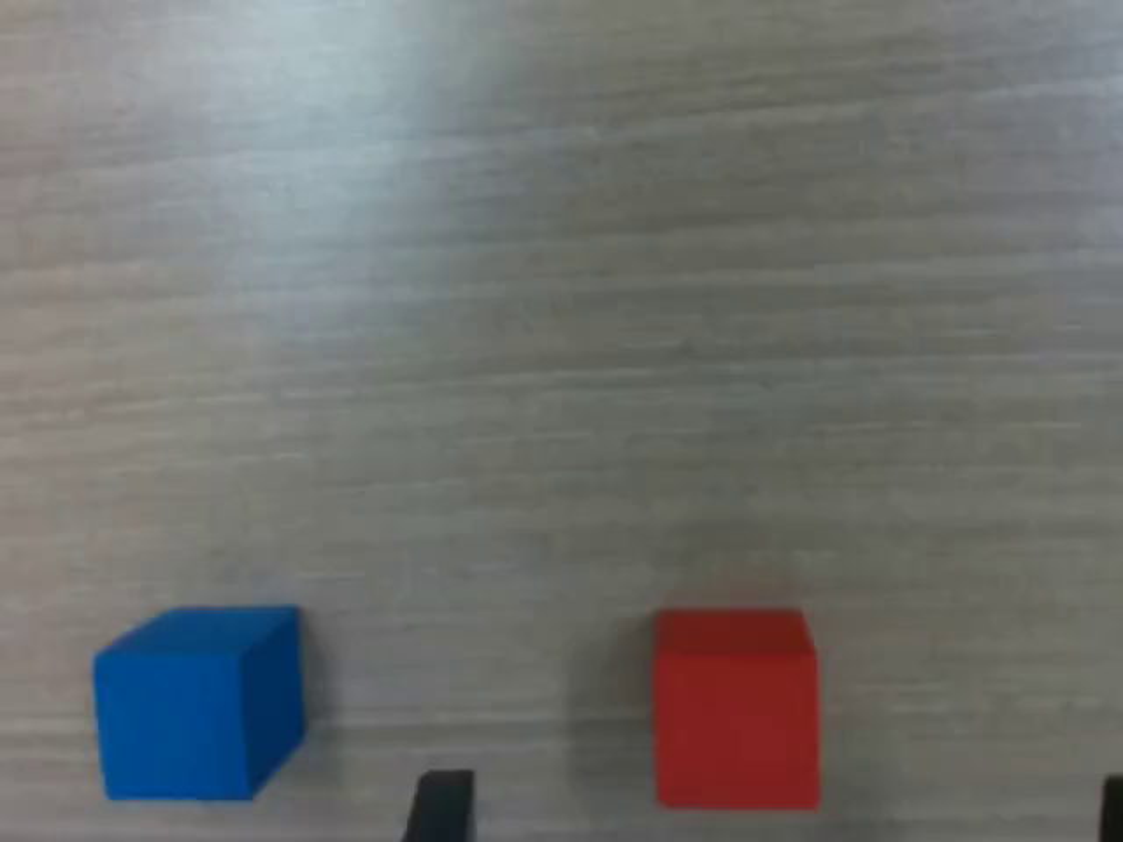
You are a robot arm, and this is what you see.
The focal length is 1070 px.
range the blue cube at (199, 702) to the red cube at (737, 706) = 86 mm
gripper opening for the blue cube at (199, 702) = 36 mm
